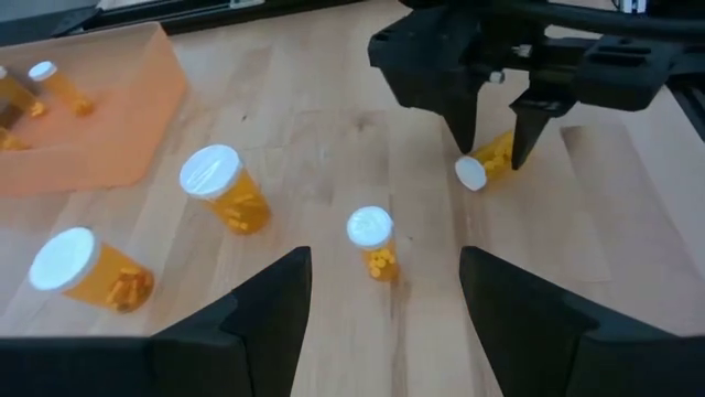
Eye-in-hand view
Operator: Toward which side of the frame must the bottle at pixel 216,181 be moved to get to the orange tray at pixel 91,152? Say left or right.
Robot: Left
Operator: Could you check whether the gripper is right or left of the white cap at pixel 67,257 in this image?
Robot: Right
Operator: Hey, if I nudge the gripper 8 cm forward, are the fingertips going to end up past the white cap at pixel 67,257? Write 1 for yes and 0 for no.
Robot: 0
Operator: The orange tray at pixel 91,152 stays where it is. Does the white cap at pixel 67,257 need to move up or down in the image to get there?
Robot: Up
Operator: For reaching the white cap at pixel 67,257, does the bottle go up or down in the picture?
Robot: Down
